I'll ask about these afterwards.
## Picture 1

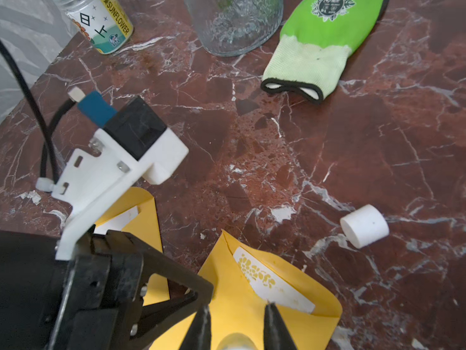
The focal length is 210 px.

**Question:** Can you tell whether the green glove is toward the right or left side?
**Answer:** right

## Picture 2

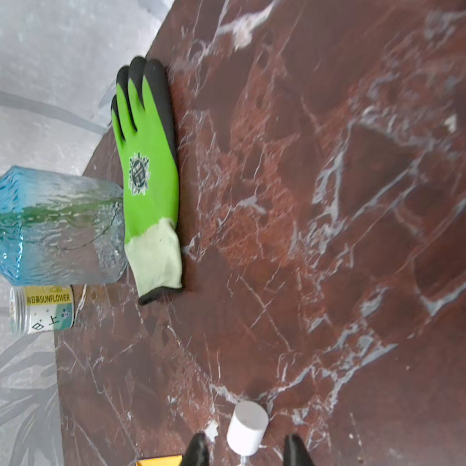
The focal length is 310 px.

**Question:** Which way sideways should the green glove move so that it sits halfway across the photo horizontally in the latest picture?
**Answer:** right

